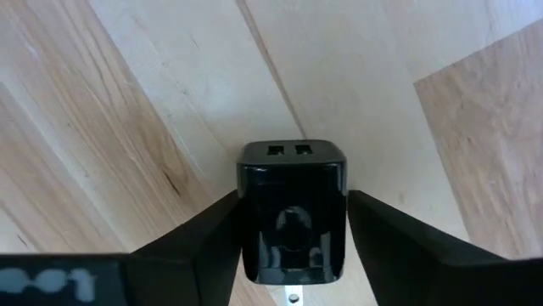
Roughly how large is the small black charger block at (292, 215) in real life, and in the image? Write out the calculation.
True size ≈ 4.7 cm
Opposite edges: (292, 140), (292, 284)
Size in the image = 284 − 140 = 144 px
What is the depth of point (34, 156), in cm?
9.7
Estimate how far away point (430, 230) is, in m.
0.07
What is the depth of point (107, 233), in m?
0.11
